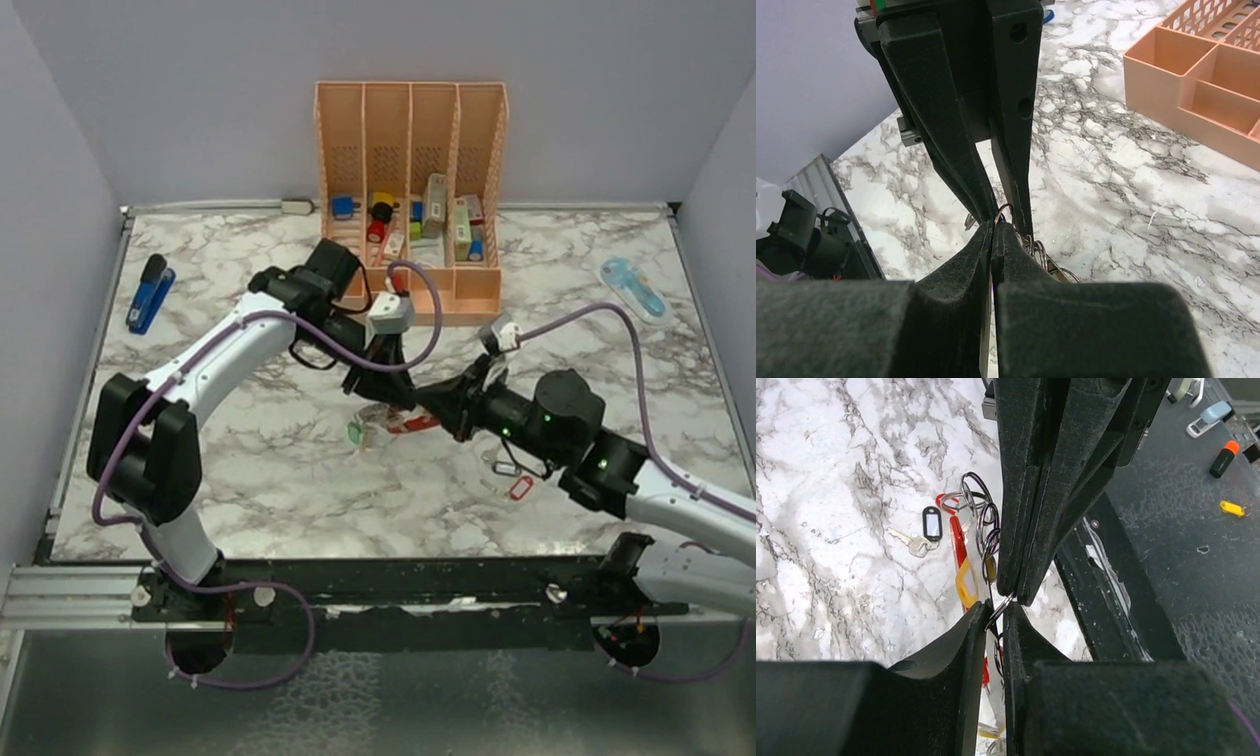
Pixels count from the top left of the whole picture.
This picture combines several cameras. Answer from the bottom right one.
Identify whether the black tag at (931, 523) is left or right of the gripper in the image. For the black tag at (931, 523), it's left.
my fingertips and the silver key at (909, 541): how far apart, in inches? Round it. I estimate 9 in.
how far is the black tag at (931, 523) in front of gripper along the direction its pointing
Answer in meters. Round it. 0.20 m.
